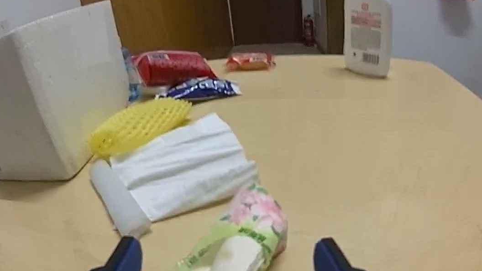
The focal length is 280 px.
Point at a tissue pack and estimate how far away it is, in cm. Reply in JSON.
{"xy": [231, 258], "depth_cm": 12.3}
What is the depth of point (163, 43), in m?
1.612
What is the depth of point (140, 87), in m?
0.405
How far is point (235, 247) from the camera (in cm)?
12.7
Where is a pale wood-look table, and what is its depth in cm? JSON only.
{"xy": [386, 176], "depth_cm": 20.5}
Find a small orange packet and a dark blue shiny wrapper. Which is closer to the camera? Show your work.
Small orange packet: at (249, 62), depth ≈ 44.9 cm
Dark blue shiny wrapper: at (204, 89), depth ≈ 36.4 cm
Compare the depths: 36.4 < 44.9
Closer: dark blue shiny wrapper
